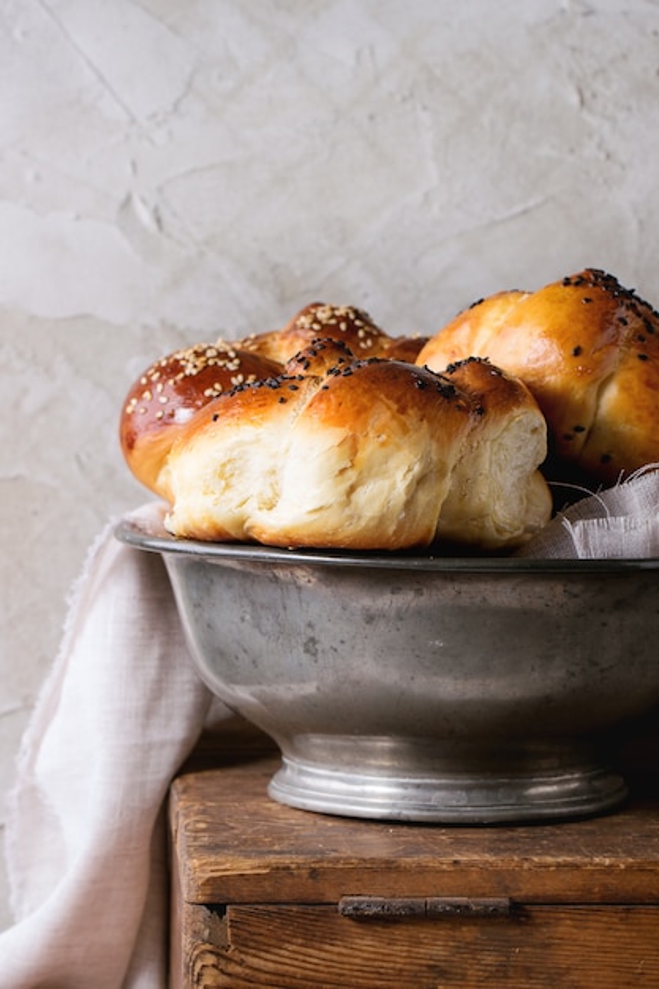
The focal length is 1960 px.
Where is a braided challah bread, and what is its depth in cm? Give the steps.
Position in the image: (361, 458)
Endpoints: (165, 468), (544, 452)
Size in the image = √((544 - 165)² + (468 - 452)²) = 379 px
Actual size ≈ 15.0 cm
Distance = focal length × actual size / size in the image = 1960 × 15.0 / 379 = 77.6 cm
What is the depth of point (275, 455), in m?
0.78
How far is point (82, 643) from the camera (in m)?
0.94
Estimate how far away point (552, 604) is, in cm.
77.0
